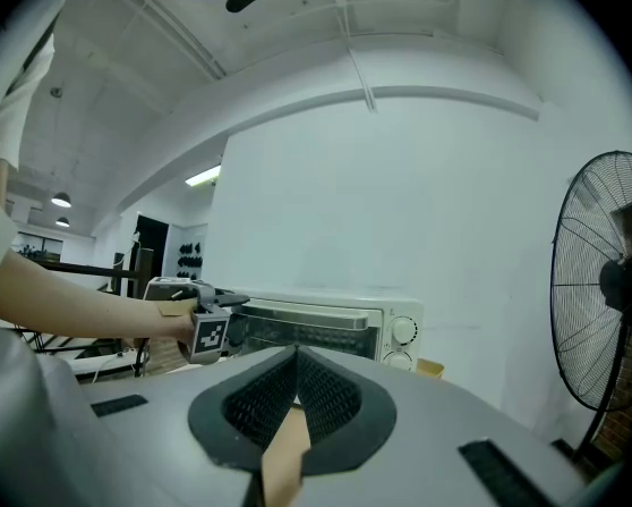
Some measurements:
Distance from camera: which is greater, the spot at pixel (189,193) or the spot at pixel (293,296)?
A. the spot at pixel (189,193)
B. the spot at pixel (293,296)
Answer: A. the spot at pixel (189,193)
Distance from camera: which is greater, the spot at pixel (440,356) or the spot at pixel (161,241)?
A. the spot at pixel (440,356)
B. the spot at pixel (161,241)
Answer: B. the spot at pixel (161,241)
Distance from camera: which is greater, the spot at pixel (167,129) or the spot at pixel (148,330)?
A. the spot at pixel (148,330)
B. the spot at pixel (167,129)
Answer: B. the spot at pixel (167,129)
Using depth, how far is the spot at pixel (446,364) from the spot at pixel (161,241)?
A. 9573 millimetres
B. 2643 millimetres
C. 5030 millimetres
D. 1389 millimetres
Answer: C. 5030 millimetres
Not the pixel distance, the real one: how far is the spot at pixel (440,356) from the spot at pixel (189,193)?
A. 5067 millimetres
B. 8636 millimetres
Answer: A. 5067 millimetres
